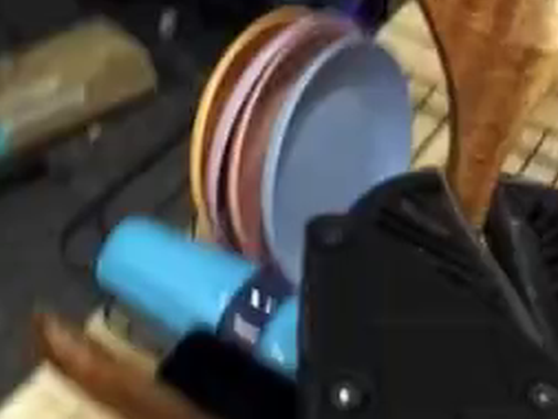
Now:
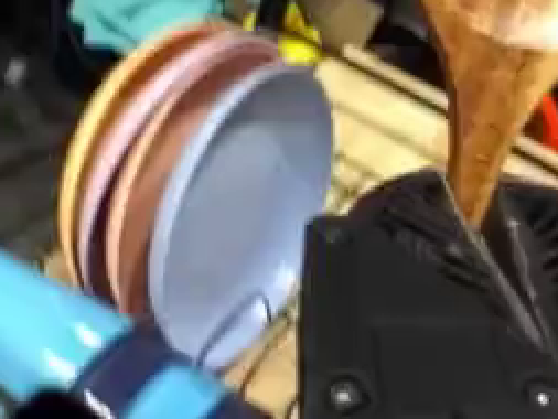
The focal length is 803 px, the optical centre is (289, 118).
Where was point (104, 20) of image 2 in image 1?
out of view
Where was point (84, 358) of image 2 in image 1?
[226, 299]
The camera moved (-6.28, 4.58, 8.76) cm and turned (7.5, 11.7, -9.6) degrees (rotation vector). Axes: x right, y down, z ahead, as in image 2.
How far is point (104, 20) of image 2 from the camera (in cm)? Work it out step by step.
Match in image 1: out of view, so can't triangulate
Depth by eye ≈ 203.4 cm
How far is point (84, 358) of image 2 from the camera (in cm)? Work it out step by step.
Match in image 1: (226, 299)
Lens distortion: small
Corrected for the turn = (226, 299) rotated by (-7.5, -11.7, 9.6) degrees = (9, 395)
Shift in x = 9 - 84 = -75 px
Pixels from centre = 9 - 289 = -280 px
Depth = (focal length · move right - pixels from centre · move ahead) / shift = (803 · (-6.28) - (-280) · 8.76) / (-75) = (-5042.84 - (-2452.8)) / (-75) = -2590.04 / (-75) = 34.5 cm
